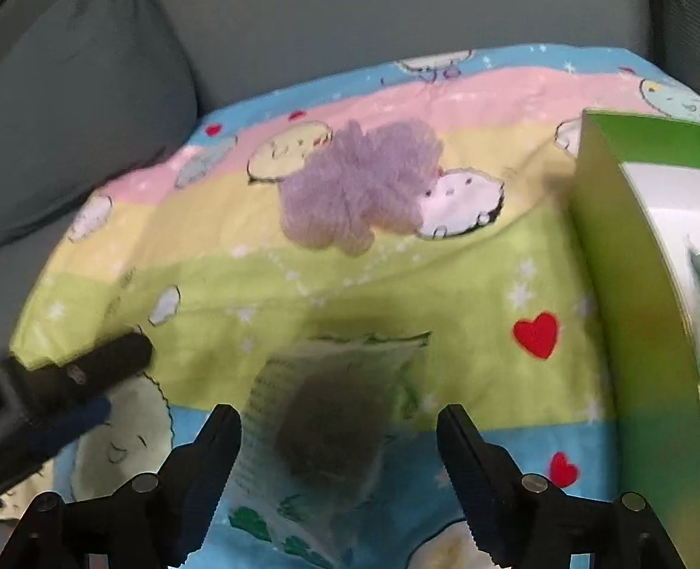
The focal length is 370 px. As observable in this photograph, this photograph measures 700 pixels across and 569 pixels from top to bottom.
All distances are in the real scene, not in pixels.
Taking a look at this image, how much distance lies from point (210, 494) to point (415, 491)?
9.5cm

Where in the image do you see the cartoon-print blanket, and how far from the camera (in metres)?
(283,289), 0.229 metres

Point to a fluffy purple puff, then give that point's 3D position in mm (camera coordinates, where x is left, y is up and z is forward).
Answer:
[360,193], at (-6, 53, 212)

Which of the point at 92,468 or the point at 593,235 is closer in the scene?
the point at 593,235

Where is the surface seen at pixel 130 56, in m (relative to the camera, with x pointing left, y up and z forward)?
(0.277, 0.302, 0.344)

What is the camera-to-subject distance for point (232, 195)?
32.7cm

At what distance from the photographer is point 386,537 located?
5.03 inches

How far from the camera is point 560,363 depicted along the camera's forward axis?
0.494ft

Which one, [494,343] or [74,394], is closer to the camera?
[74,394]

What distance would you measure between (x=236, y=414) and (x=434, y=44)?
49.9 centimetres

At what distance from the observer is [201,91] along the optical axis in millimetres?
503

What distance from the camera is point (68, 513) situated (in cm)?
5.3

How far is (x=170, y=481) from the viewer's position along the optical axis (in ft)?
0.227

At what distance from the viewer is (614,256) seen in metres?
0.132

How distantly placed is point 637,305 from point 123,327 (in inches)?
13.39

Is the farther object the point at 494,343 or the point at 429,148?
the point at 429,148

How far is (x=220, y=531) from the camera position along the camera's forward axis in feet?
0.480

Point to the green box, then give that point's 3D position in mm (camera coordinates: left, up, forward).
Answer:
(635, 289), at (-112, 1, 112)

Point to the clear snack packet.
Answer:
(330, 432)

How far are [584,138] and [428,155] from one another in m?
0.098

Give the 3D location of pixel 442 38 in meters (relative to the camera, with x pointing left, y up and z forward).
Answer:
(-0.125, 0.332, 0.401)
